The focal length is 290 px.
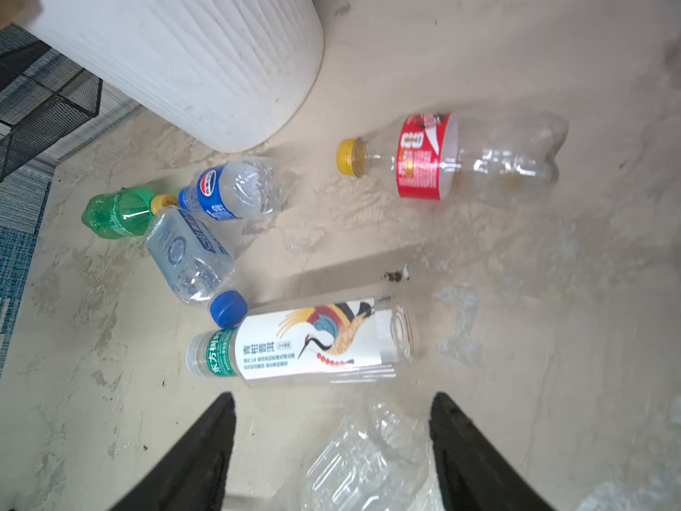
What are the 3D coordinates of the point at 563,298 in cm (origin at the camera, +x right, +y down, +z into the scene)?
(14.8, 2.6, 19.6)

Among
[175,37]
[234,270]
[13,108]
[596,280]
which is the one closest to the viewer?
[596,280]

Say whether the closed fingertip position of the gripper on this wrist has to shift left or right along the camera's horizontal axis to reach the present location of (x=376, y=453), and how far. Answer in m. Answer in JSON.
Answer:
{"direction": "right", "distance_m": 0.030}

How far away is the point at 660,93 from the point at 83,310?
696mm

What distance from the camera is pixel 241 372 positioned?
0.712 feet

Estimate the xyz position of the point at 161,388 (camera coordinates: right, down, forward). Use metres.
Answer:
(-0.209, 0.145, 0.332)

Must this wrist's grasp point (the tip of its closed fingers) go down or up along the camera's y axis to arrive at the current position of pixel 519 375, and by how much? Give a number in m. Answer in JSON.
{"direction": "down", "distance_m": 0.025}

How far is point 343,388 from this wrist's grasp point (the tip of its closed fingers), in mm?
158

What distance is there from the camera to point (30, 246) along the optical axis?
0.629 m

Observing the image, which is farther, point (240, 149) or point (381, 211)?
point (240, 149)

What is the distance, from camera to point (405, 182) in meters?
0.212

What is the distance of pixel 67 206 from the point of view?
569mm

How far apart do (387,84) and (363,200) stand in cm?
12.2

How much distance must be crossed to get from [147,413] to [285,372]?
24.9cm

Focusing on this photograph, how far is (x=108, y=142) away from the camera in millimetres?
557

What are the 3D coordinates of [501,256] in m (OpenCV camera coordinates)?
(0.119, 0.000, 0.217)

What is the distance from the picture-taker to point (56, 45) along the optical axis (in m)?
0.229

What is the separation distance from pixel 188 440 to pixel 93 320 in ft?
1.602

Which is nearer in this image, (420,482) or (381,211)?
(420,482)

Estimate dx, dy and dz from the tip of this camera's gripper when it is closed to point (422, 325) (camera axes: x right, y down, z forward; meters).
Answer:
(0.068, 0.002, 0.134)

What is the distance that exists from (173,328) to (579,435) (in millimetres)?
387

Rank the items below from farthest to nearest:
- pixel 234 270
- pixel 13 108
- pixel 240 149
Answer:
1. pixel 13 108
2. pixel 240 149
3. pixel 234 270

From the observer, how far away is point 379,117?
0.962 feet

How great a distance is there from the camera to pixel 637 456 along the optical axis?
16.6 centimetres

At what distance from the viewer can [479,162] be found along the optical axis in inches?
7.48

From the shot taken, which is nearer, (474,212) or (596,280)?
(596,280)

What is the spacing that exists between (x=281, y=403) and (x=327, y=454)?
5.6 cm
